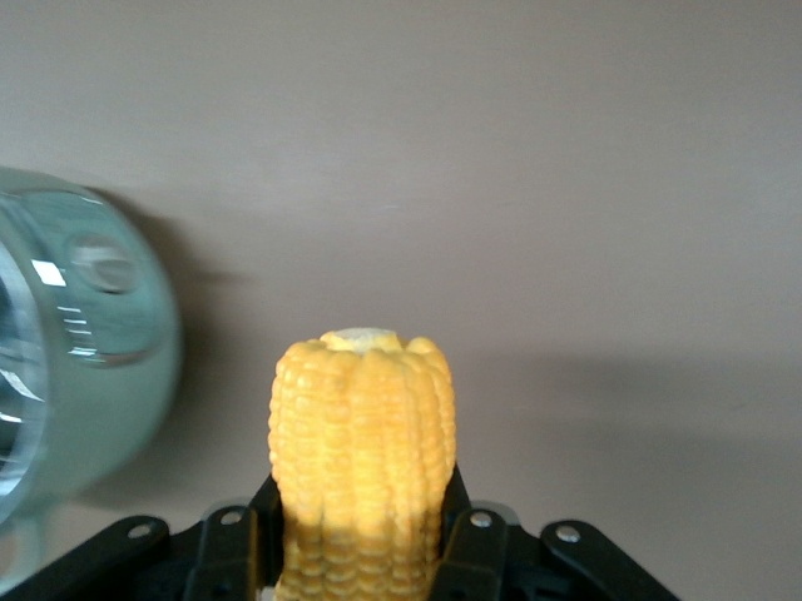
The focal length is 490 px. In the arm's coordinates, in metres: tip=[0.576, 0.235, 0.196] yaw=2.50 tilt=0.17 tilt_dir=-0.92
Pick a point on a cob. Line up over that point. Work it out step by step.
Cob: pixel (362, 457)
Spot straight below the gripper: (372, 478)
Error right in the image ≈ 0.009 m (as if seen from straight overhead; perspective puts the point's pixel left of the landing spot)
Error up in the image ≈ 0.025 m
Image right, in the arm's axes = (cos(yaw), sin(yaw)) = (cos(2.50), sin(2.50)) = (-0.801, 0.598)
Image up, in the arm's axes = (-sin(yaw), cos(yaw)) = (-0.598, -0.801)
Move = error right × image right + error up × image up = 0.009 × (-0.801, 0.598) + 0.025 × (-0.598, -0.801) = (-0.022, -0.015) m
Goal = tip + move = (0.576, 0.235) + (-0.022, -0.015) = (0.554, 0.220) m
Distance to move = √((-0.022)² + (-0.015)²) = 0.027 m
Lined up already (within 0.02 m)? 0.027 ≥ 0.02, so no
